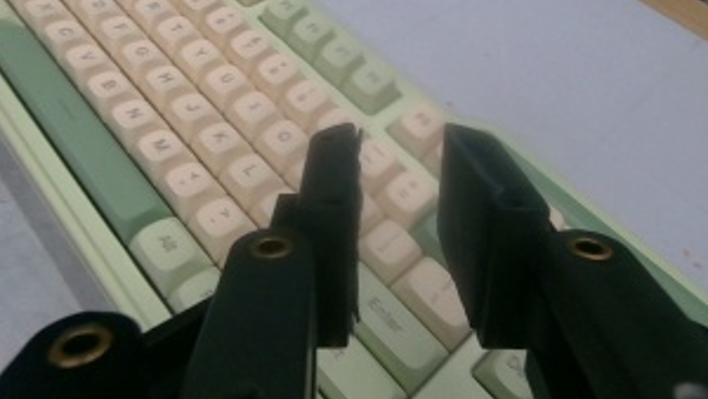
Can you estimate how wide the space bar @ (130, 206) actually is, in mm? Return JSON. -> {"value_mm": 17}
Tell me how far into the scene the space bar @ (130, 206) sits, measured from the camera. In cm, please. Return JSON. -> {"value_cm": 16.9}
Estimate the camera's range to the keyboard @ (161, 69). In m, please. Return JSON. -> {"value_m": 0.207}
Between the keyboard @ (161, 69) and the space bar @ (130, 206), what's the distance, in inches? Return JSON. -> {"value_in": 2.5}
